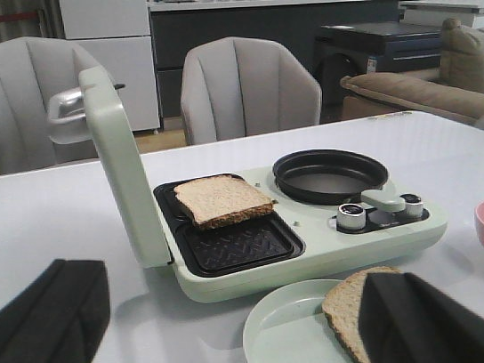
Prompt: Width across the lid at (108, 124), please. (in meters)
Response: Around 0.031 meters

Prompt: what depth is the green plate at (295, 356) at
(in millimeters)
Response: Around 421 millimeters

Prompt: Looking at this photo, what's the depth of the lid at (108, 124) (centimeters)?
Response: Around 35.0 centimeters

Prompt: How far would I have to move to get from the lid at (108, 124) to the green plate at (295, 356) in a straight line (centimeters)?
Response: Around 27.4 centimeters

